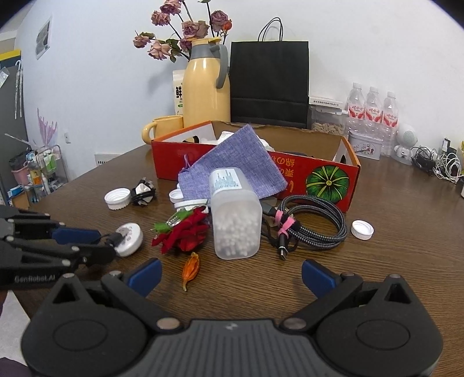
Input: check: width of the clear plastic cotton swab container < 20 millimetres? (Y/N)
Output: N
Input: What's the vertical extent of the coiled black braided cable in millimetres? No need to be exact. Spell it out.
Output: nineteen millimetres
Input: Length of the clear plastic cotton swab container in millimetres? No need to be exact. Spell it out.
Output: ninety-six millimetres
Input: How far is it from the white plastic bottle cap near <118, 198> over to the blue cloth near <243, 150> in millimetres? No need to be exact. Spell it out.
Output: one hundred eighty-nine millimetres
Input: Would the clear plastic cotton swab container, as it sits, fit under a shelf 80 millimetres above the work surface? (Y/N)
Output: Y
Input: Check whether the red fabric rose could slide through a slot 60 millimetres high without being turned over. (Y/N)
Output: Y
